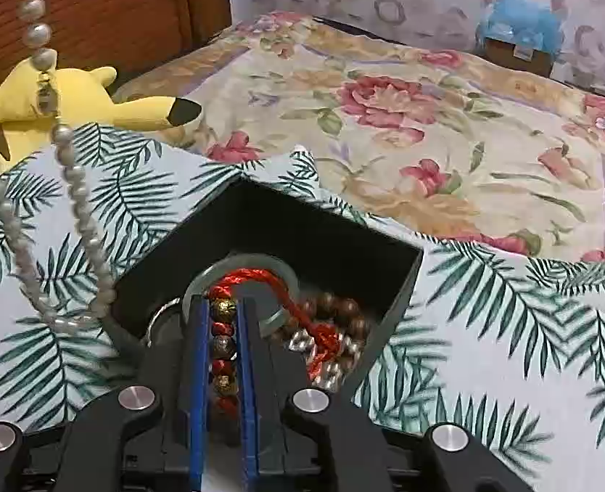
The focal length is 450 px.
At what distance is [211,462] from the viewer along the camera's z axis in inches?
8.29

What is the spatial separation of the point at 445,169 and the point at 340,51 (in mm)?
620

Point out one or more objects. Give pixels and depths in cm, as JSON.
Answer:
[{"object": "bedspread", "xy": [441, 133], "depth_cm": 94.9}, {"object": "cloth", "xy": [515, 365], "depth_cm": 24.5}, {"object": "box", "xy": [298, 234], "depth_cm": 27.5}]

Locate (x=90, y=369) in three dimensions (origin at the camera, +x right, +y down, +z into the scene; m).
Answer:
(-0.126, 0.079, 0.245)

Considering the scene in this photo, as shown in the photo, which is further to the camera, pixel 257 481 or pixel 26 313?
pixel 26 313

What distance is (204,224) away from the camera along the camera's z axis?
0.27 m

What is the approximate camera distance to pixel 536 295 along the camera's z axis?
0.28m

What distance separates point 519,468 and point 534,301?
0.12m

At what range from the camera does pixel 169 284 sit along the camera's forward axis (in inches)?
10.32

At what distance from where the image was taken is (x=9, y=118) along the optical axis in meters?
0.60

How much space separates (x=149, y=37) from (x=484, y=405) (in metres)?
1.28

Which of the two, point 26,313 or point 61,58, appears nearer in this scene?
point 26,313

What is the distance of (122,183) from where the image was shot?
0.37 metres

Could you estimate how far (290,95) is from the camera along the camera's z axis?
42.13 inches

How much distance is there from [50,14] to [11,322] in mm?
917

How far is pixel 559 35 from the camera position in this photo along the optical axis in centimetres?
148.5

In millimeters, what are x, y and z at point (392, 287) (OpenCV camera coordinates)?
(52, 24, 250)

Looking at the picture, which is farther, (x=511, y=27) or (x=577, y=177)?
(x=511, y=27)
